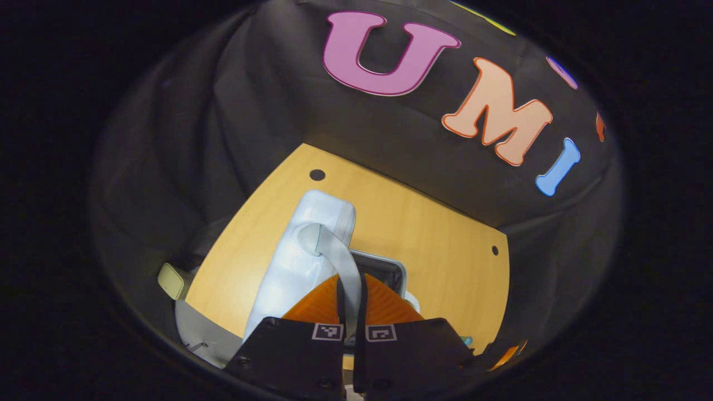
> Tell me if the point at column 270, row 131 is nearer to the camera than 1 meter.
Yes.
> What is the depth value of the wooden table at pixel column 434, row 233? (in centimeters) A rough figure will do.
56
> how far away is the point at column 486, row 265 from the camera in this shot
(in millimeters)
530
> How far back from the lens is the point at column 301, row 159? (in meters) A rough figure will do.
0.60
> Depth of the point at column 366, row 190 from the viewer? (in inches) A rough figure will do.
23
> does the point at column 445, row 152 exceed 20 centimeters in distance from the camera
Yes.
